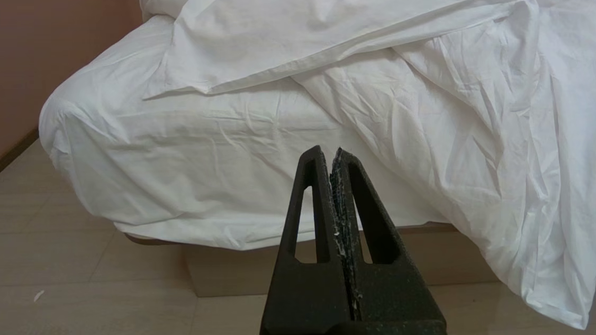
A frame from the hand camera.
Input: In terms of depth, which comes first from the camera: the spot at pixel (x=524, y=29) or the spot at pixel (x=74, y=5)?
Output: spot at pixel (x=524, y=29)
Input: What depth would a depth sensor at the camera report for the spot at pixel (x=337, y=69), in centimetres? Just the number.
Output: 51.1
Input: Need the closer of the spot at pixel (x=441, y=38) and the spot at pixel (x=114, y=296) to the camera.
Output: spot at pixel (x=441, y=38)
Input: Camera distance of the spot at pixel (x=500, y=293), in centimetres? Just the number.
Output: 85.4
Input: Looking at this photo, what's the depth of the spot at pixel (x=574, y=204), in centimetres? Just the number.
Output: 48.7
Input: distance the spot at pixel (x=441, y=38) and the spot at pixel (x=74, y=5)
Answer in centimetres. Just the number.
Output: 204.8
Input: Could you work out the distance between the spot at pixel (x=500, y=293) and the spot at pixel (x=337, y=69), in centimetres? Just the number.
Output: 74.2
